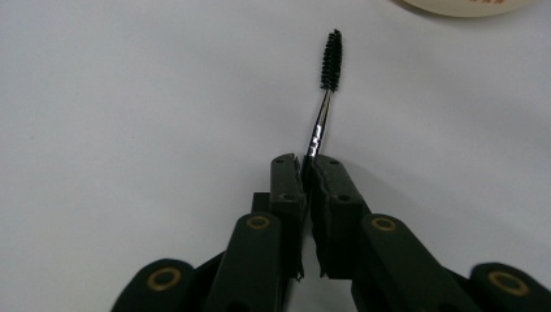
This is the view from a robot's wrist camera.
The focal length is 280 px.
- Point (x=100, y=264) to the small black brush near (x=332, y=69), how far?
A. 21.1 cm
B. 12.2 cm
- B
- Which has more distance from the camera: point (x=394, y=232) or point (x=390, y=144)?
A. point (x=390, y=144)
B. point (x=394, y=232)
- A
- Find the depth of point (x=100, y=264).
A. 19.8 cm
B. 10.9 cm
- B
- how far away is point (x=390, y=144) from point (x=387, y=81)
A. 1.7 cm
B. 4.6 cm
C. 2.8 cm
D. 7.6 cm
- C
